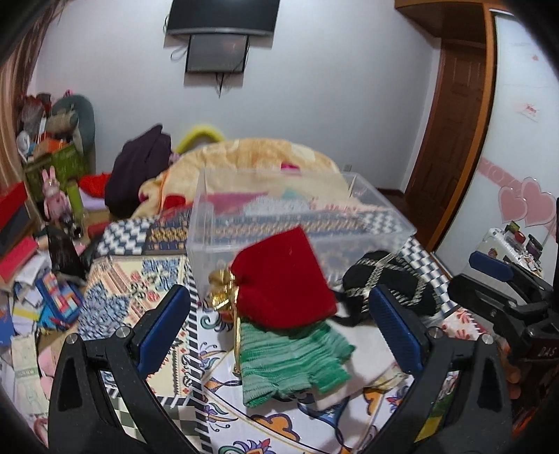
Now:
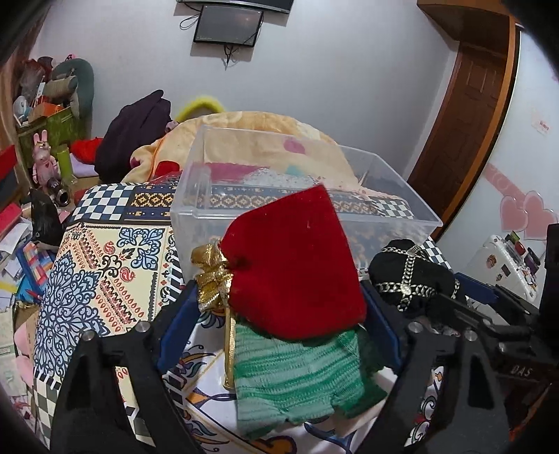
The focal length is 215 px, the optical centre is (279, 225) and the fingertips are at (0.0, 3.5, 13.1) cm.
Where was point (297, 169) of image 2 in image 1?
[293, 192]
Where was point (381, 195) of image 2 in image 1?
[370, 208]
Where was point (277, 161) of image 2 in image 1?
[274, 185]
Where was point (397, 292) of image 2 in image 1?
[360, 295]
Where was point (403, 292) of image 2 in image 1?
[364, 296]
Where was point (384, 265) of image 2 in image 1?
[353, 276]
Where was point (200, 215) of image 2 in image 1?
[209, 249]
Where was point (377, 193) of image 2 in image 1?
[366, 207]
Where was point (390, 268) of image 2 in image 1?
[357, 278]
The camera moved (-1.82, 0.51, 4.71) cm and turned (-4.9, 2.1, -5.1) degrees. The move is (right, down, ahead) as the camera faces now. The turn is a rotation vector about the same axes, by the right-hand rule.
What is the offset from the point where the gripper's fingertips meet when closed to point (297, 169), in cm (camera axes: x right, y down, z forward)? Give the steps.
In image 1: (293, 192)
Lens distortion: small
Without the rotation = (293, 192) rotated by (4.9, -2.1, 5.1) degrees = (289, 174)
Shift in x = 289 - 297 = -8 px, too small to triangulate
Depth by eye: about 28.7 cm
Right of the camera = (x - centre x) * depth / focal length = (297 - 279) * 28.7 / 215 = 2.4 cm
Down from the camera = (y - centre y) * depth / focal length = (169 - 225) * 28.7 / 215 = -7.5 cm
From the fingertips = (right, down, depth) - fingertips = (2.4, -7.5, 28.7) - (0.0, 3.5, 13.1) = (2.4, -11.0, 15.6) cm
Is that point where the fingertips would close? no
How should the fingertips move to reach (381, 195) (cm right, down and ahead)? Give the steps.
In image 1: (370, 208)
Lens distortion: too large to triangulate
Depth by eye: about 28.7 cm
Right of the camera: about 14.8 cm
Down from the camera: about -4.5 cm
From the fingertips = (right, down, depth) - fingertips = (14.8, -4.5, 28.7) - (0.0, 3.5, 13.1) = (14.8, -8.0, 15.6) cm
Is that point where the fingertips would close? no
